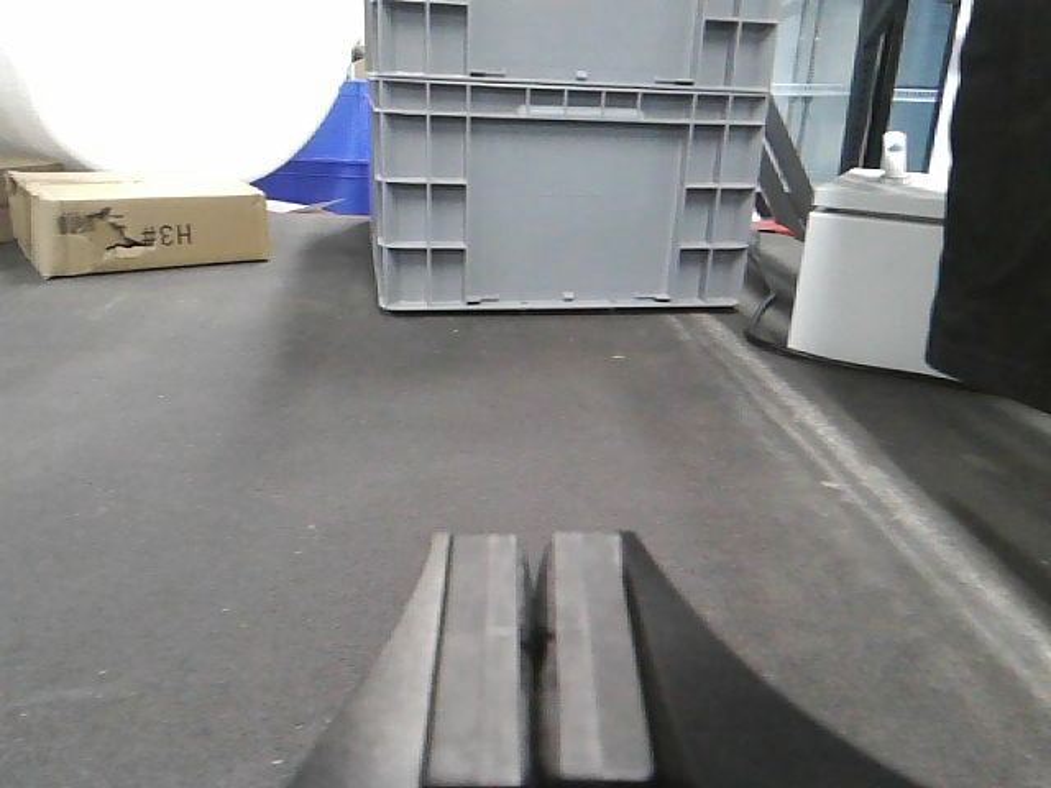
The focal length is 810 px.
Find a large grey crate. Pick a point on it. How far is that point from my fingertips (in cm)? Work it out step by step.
Where the fingertips would meet: pixel (527, 569), depth ≈ 12.0 cm
Large grey crate: pixel (523, 196), depth ≈ 81.4 cm
Forward = object depth - fingertip depth = 81.4 - 12.0 = 69.4 cm
Right of the fingertips ≈ -0.4 cm
Down from the fingertips ≈ -20.1 cm
Distance = √(forward² + right² + down²) = √(69.4² + (-0.4)² + (-20.1)²) = 72.3 cm
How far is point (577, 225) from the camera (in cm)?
83.2
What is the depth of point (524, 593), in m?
0.098
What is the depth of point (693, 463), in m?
0.532
